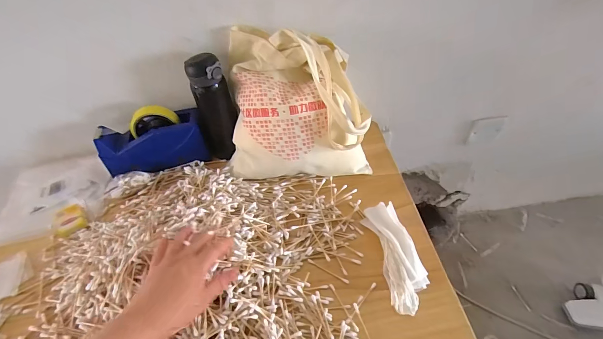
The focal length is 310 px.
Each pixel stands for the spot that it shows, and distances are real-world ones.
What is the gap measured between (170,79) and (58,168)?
0.308m

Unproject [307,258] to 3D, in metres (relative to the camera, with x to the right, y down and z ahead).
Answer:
(0.010, 0.141, 0.490)

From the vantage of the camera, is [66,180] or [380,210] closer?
[380,210]

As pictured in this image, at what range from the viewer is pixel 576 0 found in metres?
0.792

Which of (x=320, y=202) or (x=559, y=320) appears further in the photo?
(x=559, y=320)

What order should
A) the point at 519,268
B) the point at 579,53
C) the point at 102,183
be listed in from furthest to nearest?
the point at 519,268 → the point at 579,53 → the point at 102,183

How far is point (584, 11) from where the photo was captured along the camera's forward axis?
0.784 m

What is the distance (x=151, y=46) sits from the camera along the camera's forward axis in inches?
22.01

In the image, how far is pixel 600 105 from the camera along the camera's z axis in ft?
2.626

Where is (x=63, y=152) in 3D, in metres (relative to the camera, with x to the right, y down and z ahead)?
(-0.543, -0.040, 0.705)

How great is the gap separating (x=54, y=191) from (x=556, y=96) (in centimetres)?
128.4

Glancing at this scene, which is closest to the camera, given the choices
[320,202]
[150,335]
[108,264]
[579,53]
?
[150,335]

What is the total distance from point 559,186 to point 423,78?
56.6 cm

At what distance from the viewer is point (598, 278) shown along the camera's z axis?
0.848 meters

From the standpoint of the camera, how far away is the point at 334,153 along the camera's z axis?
560mm

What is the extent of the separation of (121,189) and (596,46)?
3.796 ft

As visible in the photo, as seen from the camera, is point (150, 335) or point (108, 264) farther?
point (108, 264)

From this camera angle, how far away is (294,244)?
0.508 meters

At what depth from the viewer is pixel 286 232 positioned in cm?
51.0

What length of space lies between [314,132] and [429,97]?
1.546ft

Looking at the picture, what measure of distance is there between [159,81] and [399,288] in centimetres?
56.0

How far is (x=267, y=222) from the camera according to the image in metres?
0.529

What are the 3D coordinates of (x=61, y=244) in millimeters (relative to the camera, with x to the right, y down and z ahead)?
(-420, 130, 540)
